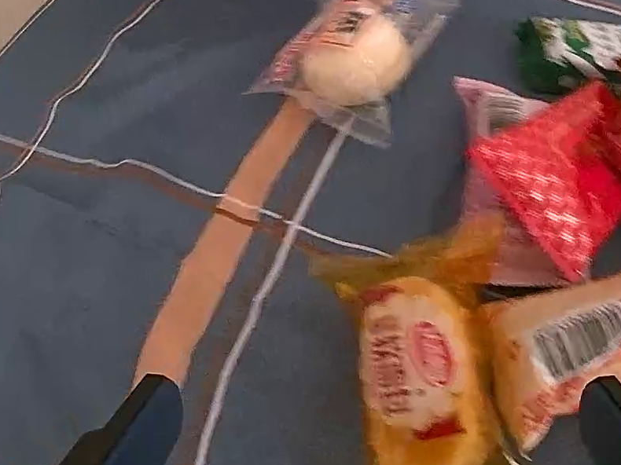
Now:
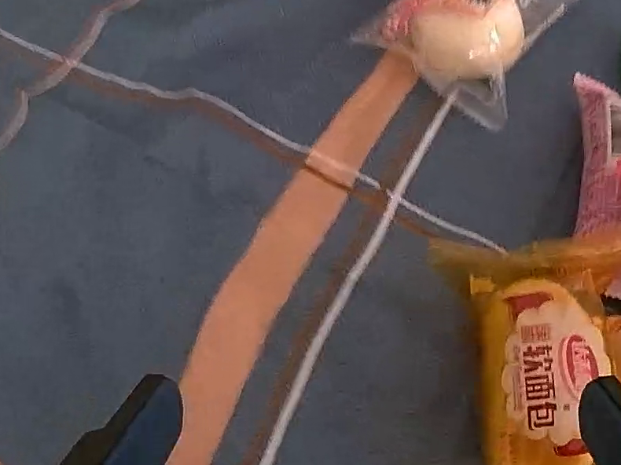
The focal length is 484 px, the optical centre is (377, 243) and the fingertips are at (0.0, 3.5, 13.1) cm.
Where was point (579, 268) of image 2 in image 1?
[441, 260]
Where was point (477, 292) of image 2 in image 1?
[345, 296]
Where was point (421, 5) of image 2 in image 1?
[307, 46]
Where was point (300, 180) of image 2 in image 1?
[214, 222]
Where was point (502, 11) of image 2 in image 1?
[376, 35]
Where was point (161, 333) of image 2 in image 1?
[109, 368]
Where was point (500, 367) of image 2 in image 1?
[361, 361]
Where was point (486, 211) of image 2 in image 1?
[379, 224]
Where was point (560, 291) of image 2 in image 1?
[423, 285]
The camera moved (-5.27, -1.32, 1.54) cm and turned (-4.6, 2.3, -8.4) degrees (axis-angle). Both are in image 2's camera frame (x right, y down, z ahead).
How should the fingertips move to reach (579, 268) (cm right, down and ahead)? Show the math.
Match in image 1: (441, 260)
Lens distortion: too large to triangulate
Depth by eye ≈ 15.2 cm
Right of the camera ≈ 6.8 cm
Down from the camera ≈ 0.8 cm
Offset = (right, down, depth) − fingertips = (6.8, 0.8, 15.2) − (0.0, 3.5, 13.1) = (6.8, -2.7, 2.1) cm
Is that point where the fingertips would close? no
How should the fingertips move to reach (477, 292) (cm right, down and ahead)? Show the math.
Match in image 1: (345, 296)
Lens distortion: small
Corrected for the turn = (345, 296) rotated by (4.6, -2.3, 8.4) degrees = (321, 251)
Parallax in x = 321 − 477 = -156 px
Pixels from centre = 321 − 377 = -56 px
Depth = (focal length × move right − pixels from centre × move ahead) ÷ parallax = (484 × (-5.27) − (-56) × 1.54) ÷ (-156) = (-2550.68 − (-86.24)) ÷ (-156) = -2464.44 ÷ (-156) = 15.8 cm
Right of the camera = (x − centre x) × depth ÷ focal length = (477 − 377) × 15.8 ÷ 484 = 3.3 cm
Down from the camera = (y − centre y) × depth ÷ focal length = (292 − 243) × 15.8 ÷ 484 = 1.6 cm
Offset = (right, down, depth) − fingertips = (3.3, 1.6, 15.8) − (0.0, 3.5, 13.1) = (3.3, -1.9, 2.7) cm
Is that point where the fingertips would close? no
